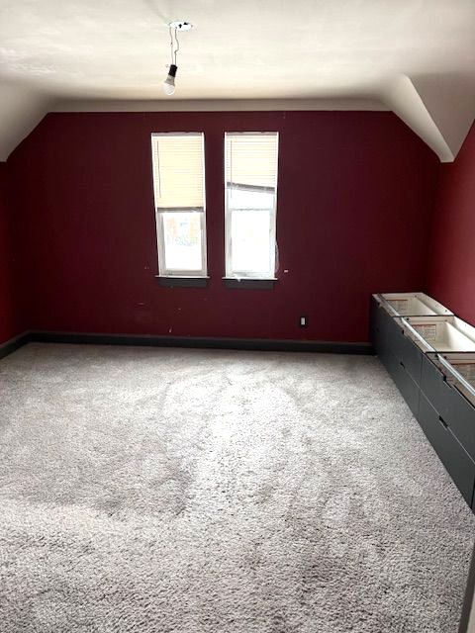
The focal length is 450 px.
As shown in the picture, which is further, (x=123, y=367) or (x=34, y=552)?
(x=123, y=367)

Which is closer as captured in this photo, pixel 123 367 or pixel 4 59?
pixel 4 59

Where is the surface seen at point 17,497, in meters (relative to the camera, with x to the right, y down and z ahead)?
(-1.24, 1.02, 2.51)

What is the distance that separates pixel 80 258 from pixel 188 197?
1363 millimetres

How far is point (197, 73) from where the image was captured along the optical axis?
3344 millimetres

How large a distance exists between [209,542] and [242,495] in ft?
1.31

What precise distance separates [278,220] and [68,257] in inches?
90.6

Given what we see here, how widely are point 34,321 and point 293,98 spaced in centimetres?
366

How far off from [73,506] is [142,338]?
2.67 meters

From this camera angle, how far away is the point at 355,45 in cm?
264

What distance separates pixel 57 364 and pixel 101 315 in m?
0.76

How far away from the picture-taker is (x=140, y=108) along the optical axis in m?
4.37

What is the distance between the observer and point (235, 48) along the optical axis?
276 cm

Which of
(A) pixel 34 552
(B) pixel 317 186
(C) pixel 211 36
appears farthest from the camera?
(B) pixel 317 186

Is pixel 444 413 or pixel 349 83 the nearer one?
pixel 444 413

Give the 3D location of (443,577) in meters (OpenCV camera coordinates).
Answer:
(0.91, 1.15, 1.97)

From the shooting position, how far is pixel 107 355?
4723 mm

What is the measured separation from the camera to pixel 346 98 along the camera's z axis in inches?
161

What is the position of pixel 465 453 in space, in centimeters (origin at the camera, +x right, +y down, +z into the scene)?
(121, 73, 236)

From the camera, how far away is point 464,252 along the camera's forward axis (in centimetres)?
362

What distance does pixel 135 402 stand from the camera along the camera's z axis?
12.1 ft

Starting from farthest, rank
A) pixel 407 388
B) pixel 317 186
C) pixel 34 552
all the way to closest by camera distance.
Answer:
pixel 317 186, pixel 407 388, pixel 34 552

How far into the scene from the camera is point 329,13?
2.17 m
